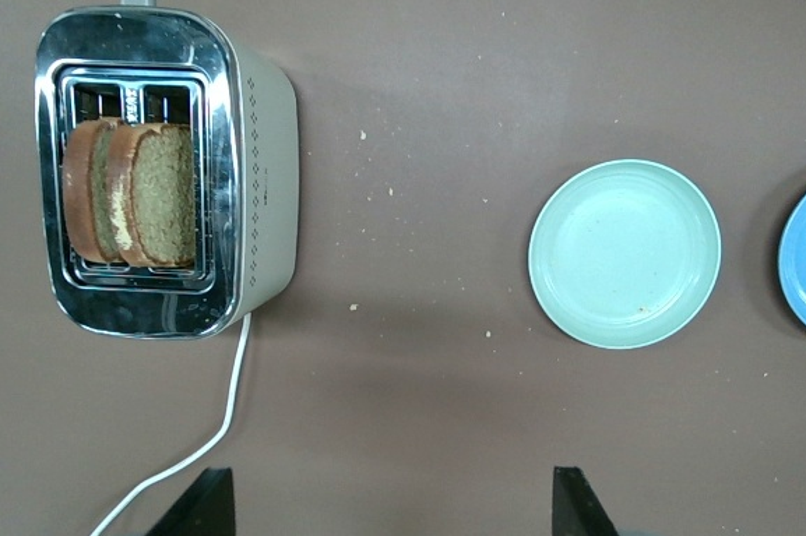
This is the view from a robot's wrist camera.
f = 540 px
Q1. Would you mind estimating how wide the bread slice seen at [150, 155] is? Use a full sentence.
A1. To grasp the bread slice seen at [150, 155], the gripper must open about 6.2 centimeters.

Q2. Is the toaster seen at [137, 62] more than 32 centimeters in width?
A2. no

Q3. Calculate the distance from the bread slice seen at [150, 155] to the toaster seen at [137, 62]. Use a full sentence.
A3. Between the bread slice seen at [150, 155] and the toaster seen at [137, 62], the distance is 7.1 centimeters.

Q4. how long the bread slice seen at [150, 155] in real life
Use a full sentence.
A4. A ruler laid along the bread slice seen at [150, 155] would read about 10.0 centimeters.

